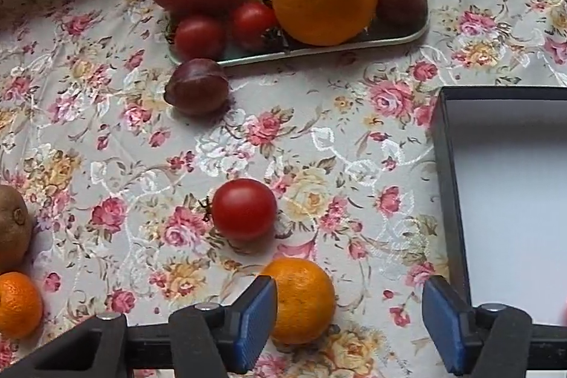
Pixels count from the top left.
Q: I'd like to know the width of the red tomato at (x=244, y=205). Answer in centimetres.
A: 3 centimetres
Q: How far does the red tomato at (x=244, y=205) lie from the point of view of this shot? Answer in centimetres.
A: 23 centimetres
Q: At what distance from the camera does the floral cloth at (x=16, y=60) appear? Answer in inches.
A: 12 inches
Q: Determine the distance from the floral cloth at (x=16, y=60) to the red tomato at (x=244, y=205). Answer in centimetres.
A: 27 centimetres
